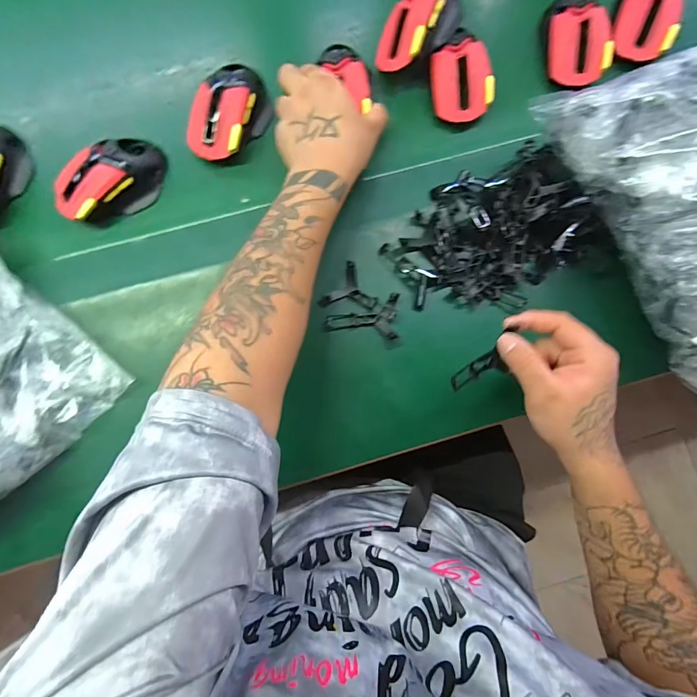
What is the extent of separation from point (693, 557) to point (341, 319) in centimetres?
130.8

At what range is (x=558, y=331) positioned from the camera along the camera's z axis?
1.021 feet

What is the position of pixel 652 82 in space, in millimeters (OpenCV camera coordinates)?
(250, -218, 311)

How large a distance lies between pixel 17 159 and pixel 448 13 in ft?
1.596

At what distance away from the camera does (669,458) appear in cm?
104.3

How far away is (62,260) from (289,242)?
303 millimetres

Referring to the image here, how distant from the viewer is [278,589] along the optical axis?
1.097 feet

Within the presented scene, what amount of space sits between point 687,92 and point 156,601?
0.494 meters

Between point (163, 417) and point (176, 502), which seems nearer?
point (176, 502)

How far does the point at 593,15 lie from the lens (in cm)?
41.3

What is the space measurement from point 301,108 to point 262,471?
0.338 meters

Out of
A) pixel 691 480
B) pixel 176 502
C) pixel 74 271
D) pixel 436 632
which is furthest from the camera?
pixel 691 480

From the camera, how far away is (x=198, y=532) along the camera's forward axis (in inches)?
8.18

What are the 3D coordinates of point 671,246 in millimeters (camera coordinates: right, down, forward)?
(287, -90, 332)

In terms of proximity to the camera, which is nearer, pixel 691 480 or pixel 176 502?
pixel 176 502

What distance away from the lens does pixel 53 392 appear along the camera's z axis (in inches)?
15.55

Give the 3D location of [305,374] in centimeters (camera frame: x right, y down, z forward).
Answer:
(-4.4, 2.8, 40.7)

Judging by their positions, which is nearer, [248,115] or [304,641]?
[304,641]

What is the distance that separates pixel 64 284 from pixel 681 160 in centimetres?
61.1

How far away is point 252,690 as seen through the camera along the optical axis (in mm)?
198

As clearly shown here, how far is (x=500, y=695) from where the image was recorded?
0.749 feet

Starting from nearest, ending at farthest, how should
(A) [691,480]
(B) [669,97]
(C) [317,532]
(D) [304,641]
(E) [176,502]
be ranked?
(E) [176,502] → (D) [304,641] → (B) [669,97] → (C) [317,532] → (A) [691,480]

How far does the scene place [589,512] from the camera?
319 mm
